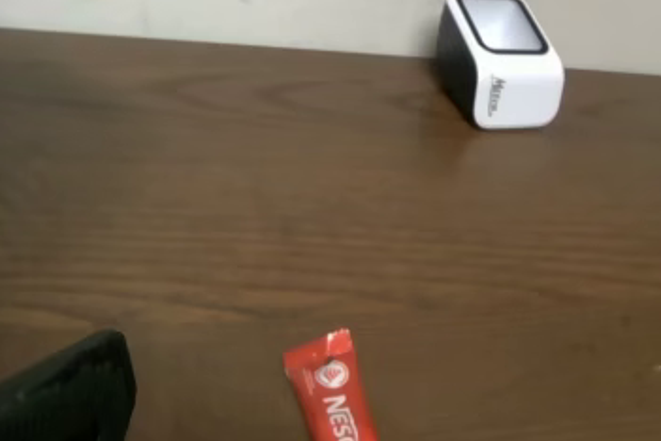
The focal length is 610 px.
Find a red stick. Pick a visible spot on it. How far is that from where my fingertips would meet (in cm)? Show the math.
Where the fingertips would meet: at (416, 367), depth ≈ 9.5 cm
Red stick: at (319, 364), depth ≈ 28.6 cm
Ahead = object depth − fingertip depth = 28.6 − 9.5 = 19.1 cm
Right of the fingertips ≈ -4.8 cm
Down from the fingertips ≈ 6.7 cm
Distance = √(ahead² + right² + down²) = √(19.1² + (-4.8)² + 6.7²) = 20.8 cm
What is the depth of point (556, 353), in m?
0.332
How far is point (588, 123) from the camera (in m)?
0.589
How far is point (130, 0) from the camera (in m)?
0.555
